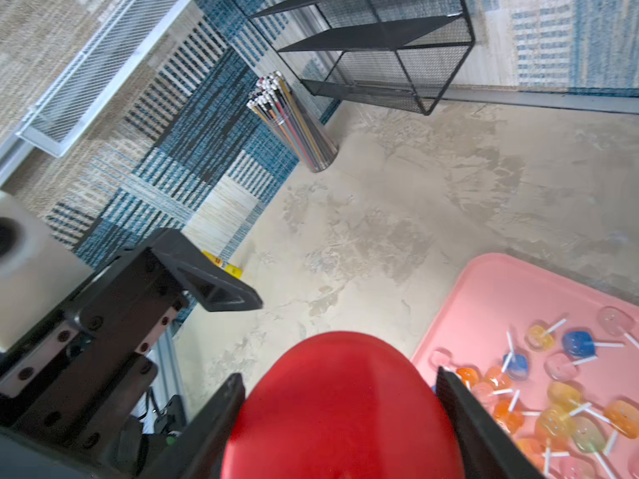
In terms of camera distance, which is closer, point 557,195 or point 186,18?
point 557,195

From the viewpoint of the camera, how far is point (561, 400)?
0.235 meters

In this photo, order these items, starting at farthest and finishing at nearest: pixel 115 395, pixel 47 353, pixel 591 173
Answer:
pixel 591 173 → pixel 115 395 → pixel 47 353

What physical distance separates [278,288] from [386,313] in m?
0.231

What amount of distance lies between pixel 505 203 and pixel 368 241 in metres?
0.199

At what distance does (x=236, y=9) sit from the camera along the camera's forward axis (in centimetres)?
58.1

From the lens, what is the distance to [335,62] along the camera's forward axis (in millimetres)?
646

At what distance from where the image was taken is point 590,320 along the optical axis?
0.807 feet

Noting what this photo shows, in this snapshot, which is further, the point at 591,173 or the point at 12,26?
the point at 12,26

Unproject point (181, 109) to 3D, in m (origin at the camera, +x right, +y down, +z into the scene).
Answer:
(-0.283, -0.251, 0.603)

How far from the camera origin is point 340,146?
623 mm

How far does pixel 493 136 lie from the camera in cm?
39.3

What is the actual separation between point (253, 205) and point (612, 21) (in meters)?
0.710

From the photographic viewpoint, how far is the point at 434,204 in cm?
40.7

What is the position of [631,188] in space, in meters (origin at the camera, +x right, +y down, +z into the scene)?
(0.326, -0.049, 0.268)

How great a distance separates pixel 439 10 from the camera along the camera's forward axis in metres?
0.384

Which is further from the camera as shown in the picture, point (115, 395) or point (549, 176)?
point (549, 176)

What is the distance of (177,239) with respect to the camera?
19.5cm

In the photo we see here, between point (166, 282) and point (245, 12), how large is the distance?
0.606 meters

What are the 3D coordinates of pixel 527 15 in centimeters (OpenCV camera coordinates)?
(26.7, -26.8, 33.4)

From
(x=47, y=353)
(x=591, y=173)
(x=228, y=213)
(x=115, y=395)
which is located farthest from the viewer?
(x=228, y=213)

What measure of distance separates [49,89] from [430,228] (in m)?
0.624

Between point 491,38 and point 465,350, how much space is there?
40.8 cm
